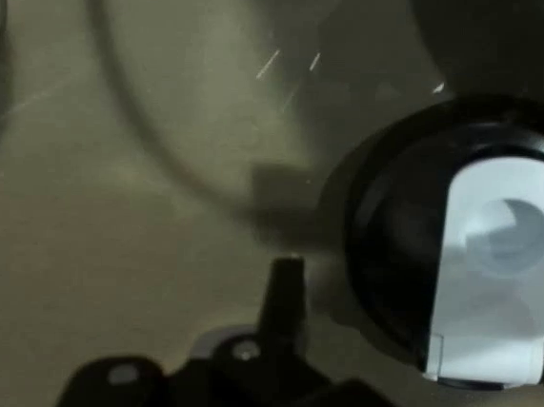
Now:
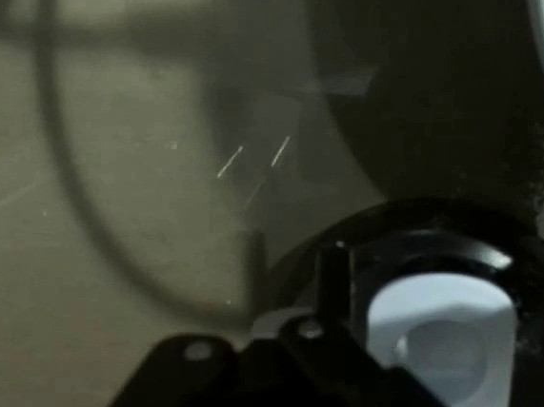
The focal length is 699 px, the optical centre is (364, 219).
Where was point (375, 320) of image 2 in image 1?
[453, 200]
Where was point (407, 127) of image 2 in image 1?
[481, 29]
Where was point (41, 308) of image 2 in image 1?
[138, 177]
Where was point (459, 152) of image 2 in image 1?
[527, 55]
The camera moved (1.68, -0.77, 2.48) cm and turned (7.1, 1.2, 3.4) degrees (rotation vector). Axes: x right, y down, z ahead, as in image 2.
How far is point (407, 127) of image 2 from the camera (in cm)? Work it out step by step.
Same point in image 1: (481, 29)
Lens distortion: small
With the camera's turn undone = (481, 29) rotated by (-7.1, -1.2, -3.4) degrees = (455, 114)
Shift in x = 455 - 407 = 48 px
Pixels from centre = 455 - 364 = 91 px
Depth = (focal length * move right - pixels from centre * move ahead) / shift = (699 * 1.68 - 91 * 2.48) / 48 = (1174.32 - 225.68) / 48 = 948.64 / 48 = 19.8 cm
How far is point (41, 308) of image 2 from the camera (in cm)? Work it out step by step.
Same point in image 1: (138, 177)
Lens distortion: small
With the camera's turn undone = (138, 177) rotated by (-7.1, -1.2, -3.4) degrees = (122, 278)
Shift in x = 122 - 41 = 81 px
Pixels from centre = 122 - 364 = -242 px
Depth = (focal length * move right - pixels from centre * move ahead) / shift = (699 * 1.68 - (-242) * 2.48) / 81 = (1174.32 - (-600.16)) / 81 = 1774.48 / 81 = 21.9 cm
